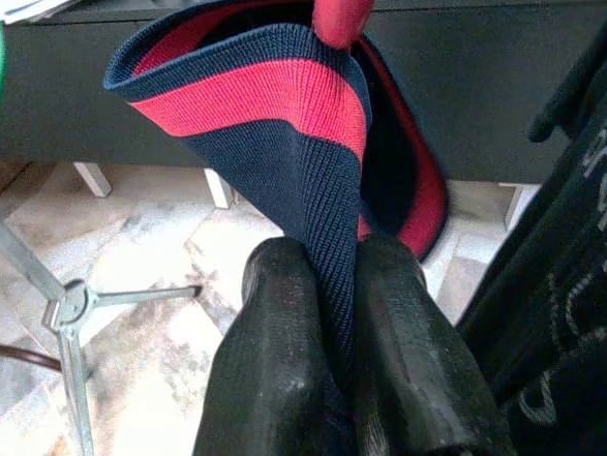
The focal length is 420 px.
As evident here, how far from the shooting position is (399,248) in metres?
0.077

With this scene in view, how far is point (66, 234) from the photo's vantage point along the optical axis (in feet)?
3.548

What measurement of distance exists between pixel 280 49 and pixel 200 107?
0.026 metres

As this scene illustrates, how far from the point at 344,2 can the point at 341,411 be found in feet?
0.235

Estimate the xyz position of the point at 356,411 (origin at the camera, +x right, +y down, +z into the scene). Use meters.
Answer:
(0.009, 0.032, 0.072)

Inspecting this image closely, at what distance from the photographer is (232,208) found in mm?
1081

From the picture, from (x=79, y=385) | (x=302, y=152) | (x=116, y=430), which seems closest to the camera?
(x=302, y=152)

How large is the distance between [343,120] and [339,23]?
1.6cm

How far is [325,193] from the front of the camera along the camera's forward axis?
0.253 feet

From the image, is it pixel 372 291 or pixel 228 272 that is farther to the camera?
pixel 228 272

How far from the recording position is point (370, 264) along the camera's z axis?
0.074m

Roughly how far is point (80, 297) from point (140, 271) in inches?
13.59

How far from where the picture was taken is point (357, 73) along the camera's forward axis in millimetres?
81

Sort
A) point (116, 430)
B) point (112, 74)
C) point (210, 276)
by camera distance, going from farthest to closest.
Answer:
point (210, 276) > point (116, 430) > point (112, 74)

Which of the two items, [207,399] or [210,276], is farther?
[210,276]

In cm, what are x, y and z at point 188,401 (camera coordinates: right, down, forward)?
(-21.4, 32.5, 77.1)

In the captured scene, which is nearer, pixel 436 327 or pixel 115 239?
pixel 436 327

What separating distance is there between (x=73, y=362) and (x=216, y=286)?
0.358 m

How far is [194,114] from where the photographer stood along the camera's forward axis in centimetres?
9.7

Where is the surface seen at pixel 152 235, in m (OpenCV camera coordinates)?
(-0.380, 0.018, 1.042)

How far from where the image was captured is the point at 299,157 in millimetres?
81

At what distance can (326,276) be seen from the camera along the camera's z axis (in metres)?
0.076
